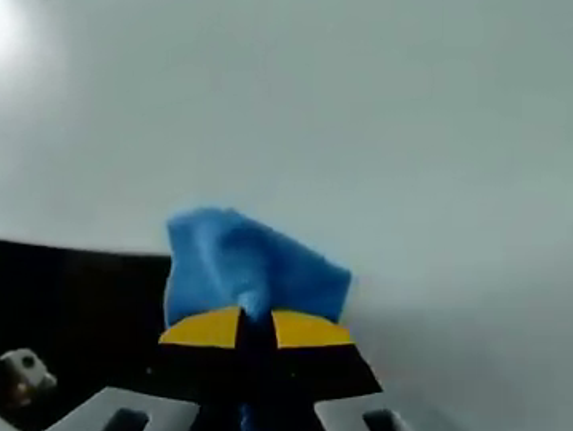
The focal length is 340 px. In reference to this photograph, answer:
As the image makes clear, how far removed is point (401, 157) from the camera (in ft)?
0.553

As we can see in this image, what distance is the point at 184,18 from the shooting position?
21.9 centimetres

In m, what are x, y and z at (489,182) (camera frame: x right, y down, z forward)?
(0.109, -0.013, 0.157)

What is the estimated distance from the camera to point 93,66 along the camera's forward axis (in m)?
0.227

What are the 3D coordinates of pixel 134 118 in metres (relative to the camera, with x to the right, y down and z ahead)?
(-0.102, -0.064, 0.204)

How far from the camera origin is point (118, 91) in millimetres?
214

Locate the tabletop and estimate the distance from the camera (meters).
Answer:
[431, 86], 0.173 meters

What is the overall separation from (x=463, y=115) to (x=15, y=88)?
15.68 inches

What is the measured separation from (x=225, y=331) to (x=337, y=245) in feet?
0.275

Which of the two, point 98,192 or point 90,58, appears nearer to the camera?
point 98,192

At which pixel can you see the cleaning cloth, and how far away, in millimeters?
(246, 265), 118 millimeters

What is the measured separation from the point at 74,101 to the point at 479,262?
301 millimetres

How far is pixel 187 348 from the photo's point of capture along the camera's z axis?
0.280ft

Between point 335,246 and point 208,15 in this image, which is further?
point 208,15

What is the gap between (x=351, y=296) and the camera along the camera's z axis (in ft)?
0.522

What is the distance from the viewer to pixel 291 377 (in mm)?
78

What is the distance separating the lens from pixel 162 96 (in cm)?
20.4

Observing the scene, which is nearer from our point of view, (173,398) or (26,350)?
(173,398)

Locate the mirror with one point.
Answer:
[79, 318]

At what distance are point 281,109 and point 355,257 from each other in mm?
92
